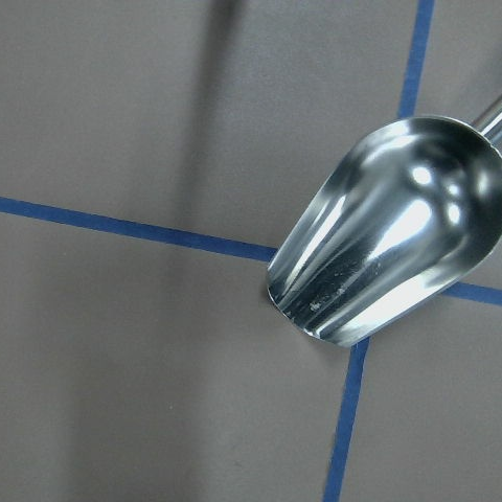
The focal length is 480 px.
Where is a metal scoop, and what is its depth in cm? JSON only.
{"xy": [411, 211], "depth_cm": 28.7}
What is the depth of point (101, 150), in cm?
32.6
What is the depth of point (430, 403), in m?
0.307
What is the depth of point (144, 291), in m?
0.322
